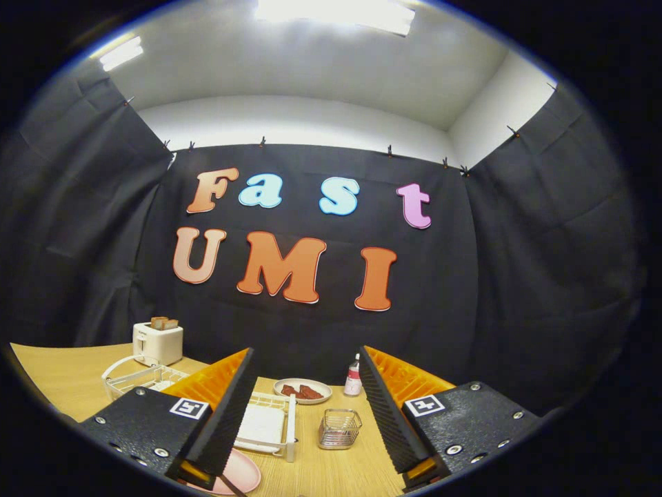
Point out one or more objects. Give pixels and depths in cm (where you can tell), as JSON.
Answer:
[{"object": "tabletop", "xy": [58, 373]}, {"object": "small wire basket", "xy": [339, 428]}, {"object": "toaster", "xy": [157, 343], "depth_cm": 48.4}, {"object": "white dish rack", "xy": [265, 424], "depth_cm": 33.6}, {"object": "small bottle", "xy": [352, 376], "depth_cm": 60.5}, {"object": "pink plate", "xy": [240, 471]}]

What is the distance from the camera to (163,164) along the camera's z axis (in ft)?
3.614

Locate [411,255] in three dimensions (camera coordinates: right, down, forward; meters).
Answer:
(0.346, 0.033, 0.928)

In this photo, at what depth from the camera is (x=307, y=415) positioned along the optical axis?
43.7cm

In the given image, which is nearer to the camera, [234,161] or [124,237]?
[124,237]

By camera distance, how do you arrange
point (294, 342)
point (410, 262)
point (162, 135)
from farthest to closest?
point (162, 135)
point (410, 262)
point (294, 342)

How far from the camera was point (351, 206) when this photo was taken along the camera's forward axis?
1.014 meters

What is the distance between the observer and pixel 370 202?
40.23 inches

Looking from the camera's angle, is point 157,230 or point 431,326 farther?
point 157,230

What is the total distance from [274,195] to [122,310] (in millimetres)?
1072

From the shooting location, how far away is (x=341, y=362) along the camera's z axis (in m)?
0.772

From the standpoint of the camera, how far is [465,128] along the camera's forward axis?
137.6cm

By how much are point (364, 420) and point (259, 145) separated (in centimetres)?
155.7

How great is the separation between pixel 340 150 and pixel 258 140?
0.620 metres

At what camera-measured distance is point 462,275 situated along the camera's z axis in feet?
2.893

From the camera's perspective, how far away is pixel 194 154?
118.8 centimetres

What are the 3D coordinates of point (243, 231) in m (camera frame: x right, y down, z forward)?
(-0.398, -0.092, 0.973)

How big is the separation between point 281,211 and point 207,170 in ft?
2.034
